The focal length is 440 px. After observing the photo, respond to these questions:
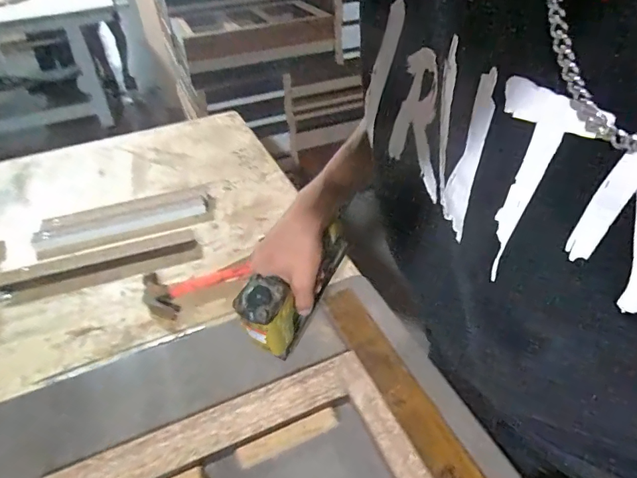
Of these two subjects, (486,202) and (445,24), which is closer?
(486,202)

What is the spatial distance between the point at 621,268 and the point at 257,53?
1.73 meters

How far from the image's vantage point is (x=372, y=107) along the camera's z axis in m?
0.33

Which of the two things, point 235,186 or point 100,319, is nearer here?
point 100,319

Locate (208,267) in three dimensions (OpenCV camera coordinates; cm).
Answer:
(-18.3, 4.7, 73.0)

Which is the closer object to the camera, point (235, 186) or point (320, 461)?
point (320, 461)

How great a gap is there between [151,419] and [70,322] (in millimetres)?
248

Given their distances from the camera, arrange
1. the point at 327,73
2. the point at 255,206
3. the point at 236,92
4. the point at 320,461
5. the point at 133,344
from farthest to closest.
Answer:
the point at 327,73 > the point at 236,92 > the point at 255,206 > the point at 133,344 > the point at 320,461

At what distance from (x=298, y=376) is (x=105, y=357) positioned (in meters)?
0.27

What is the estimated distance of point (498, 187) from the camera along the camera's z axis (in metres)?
0.25

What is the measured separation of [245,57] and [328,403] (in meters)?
1.54

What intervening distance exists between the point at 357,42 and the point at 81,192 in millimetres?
1163

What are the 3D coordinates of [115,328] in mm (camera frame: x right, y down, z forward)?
(-294, 130, 639)

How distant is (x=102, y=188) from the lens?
106.6cm

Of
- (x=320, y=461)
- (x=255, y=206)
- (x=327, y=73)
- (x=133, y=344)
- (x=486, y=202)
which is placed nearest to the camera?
(x=486, y=202)

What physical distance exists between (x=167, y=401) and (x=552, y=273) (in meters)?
0.45

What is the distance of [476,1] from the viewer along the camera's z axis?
28.2 cm

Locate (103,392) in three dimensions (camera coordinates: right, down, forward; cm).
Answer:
(-26.4, 18.9, 54.3)

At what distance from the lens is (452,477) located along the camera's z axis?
1.414 feet

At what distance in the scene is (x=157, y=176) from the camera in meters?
0.97

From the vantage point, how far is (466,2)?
28.5cm

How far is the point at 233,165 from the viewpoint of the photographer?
3.261 ft

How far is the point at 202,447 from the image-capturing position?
0.46m
